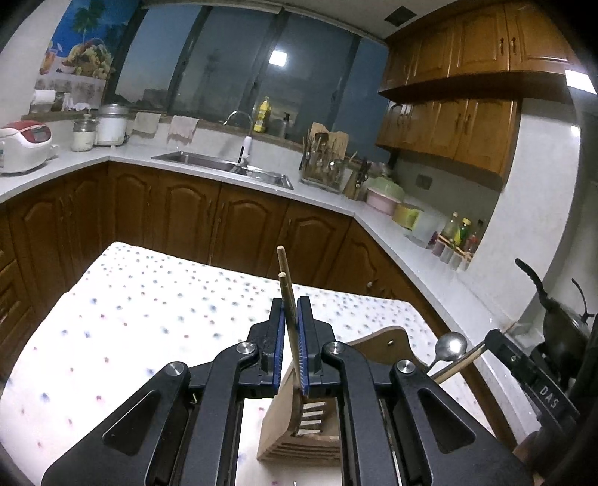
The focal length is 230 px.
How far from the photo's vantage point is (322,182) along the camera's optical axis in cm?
150.4

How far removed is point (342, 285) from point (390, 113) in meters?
1.370

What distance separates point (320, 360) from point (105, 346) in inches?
12.41

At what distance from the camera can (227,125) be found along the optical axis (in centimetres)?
143.1

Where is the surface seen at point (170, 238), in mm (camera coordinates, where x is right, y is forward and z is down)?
(-659, 1184, -43)

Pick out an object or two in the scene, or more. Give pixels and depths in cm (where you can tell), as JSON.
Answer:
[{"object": "wooden utensil holder", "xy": [299, 429]}, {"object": "spoon", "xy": [450, 345], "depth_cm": 17.3}]

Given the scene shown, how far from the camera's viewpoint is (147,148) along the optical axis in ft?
4.210

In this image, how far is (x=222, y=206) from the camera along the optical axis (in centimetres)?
113.8

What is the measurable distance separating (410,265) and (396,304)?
0.237 metres

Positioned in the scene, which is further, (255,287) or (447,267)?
(447,267)

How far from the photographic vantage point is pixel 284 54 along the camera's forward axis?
4.505 feet

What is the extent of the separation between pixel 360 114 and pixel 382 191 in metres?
0.702

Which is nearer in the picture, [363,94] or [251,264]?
[251,264]

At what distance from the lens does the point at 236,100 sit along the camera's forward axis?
149.8cm

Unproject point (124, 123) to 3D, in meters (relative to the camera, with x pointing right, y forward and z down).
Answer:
(-1.122, 1.122, -0.841)

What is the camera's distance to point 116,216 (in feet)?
3.548

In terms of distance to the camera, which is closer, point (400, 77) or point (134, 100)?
point (400, 77)

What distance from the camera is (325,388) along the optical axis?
6.3cm
